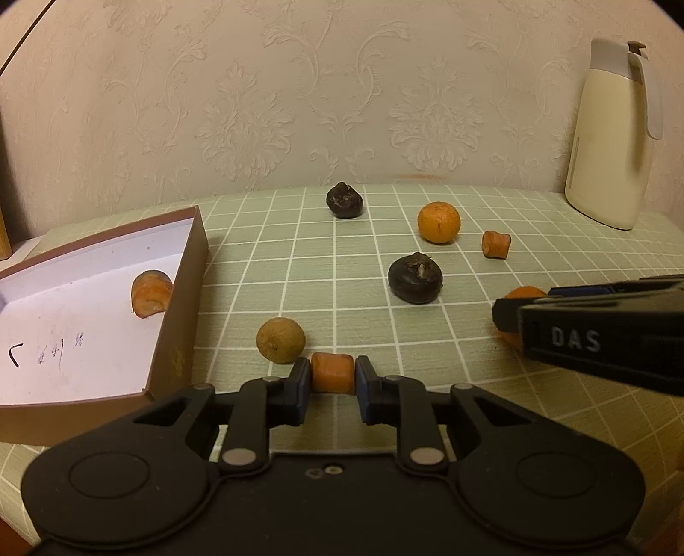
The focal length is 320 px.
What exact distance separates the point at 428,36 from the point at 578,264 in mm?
330

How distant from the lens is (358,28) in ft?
0.986

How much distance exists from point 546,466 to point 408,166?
1.406 feet

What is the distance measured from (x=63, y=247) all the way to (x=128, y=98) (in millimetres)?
249

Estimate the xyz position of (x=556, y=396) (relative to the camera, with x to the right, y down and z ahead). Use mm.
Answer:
(128, 62, 144)

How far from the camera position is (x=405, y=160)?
0.412m

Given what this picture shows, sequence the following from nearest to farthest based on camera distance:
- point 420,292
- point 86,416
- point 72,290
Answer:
point 86,416 < point 420,292 < point 72,290

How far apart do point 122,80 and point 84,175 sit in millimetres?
180

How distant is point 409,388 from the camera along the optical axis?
0.096 metres

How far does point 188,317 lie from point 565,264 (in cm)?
32.5

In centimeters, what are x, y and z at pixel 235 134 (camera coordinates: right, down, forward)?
(-13.7, -21.2, 38.4)

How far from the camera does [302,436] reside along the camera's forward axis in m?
0.144

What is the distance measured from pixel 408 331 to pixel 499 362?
6.1cm

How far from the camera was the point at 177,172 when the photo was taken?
410mm

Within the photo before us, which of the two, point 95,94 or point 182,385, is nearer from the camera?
point 182,385

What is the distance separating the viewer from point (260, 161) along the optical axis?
1.345ft

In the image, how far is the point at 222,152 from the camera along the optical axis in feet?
1.307

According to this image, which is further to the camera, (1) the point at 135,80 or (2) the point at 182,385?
(1) the point at 135,80

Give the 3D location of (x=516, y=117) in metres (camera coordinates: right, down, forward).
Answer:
(0.264, -0.252, 0.361)

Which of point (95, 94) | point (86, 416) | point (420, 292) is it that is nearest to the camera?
point (86, 416)

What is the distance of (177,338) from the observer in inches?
6.38

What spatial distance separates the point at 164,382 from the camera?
0.131 m

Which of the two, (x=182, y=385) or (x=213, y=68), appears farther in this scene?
(x=213, y=68)
